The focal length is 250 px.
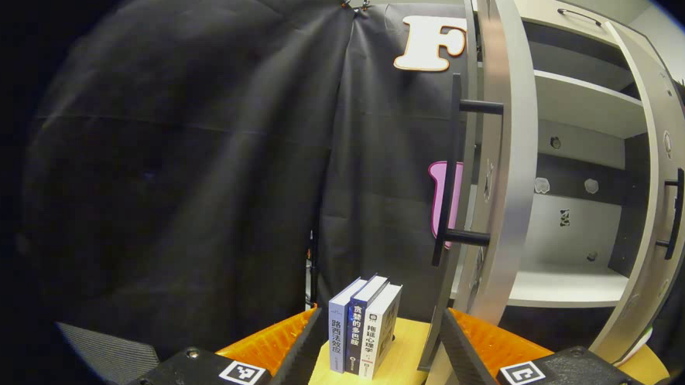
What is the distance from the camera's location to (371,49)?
754mm

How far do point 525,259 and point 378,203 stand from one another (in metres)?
0.47

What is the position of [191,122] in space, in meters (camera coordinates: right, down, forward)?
(-0.292, -0.151, 0.390)

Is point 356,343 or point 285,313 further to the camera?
point 285,313

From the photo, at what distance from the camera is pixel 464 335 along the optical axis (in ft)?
0.29

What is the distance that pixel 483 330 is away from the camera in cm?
8.9

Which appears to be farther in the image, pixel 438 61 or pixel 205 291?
pixel 438 61

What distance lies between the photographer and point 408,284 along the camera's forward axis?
28.69 inches

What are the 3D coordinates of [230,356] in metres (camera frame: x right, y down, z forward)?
(-0.052, 0.075, 0.074)

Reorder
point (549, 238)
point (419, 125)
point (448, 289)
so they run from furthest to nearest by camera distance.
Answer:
point (419, 125), point (549, 238), point (448, 289)

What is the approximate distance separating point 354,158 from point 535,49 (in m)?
0.62

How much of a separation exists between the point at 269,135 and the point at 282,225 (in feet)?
0.80

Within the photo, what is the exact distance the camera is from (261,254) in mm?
544

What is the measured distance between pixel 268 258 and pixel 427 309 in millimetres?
548

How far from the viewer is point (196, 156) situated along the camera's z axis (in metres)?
0.41

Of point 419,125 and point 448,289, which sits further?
point 419,125

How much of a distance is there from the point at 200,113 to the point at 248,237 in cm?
31.4

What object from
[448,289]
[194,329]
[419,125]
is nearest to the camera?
[448,289]

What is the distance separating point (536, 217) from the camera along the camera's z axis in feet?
1.52

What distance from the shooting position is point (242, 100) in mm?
472

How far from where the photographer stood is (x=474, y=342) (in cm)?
8.3

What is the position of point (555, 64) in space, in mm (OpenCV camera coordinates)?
(508, -390, 364)

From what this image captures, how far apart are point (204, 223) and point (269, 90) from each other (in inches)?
14.20
